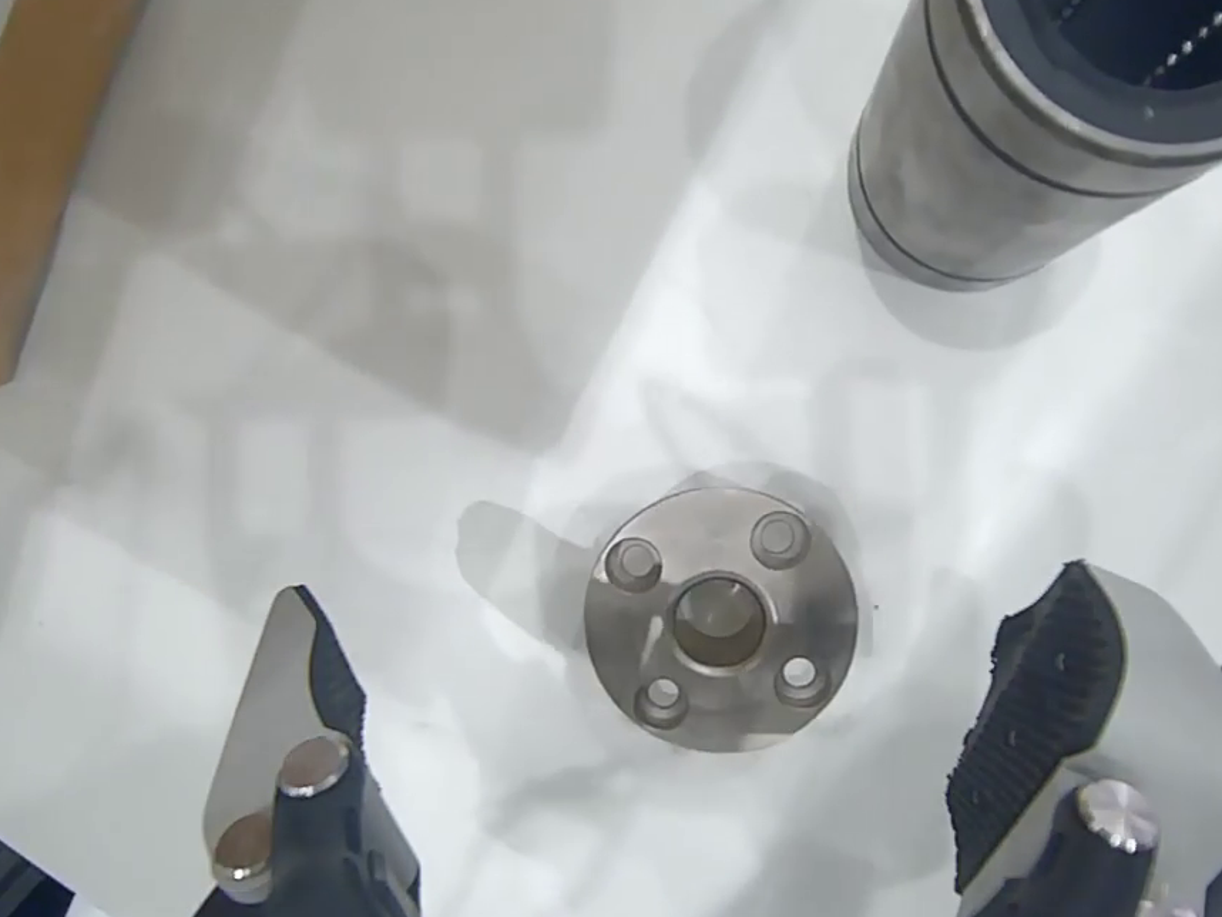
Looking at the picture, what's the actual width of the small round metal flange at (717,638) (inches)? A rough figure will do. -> 2 in
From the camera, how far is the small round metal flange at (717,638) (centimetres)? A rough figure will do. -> 14 cm
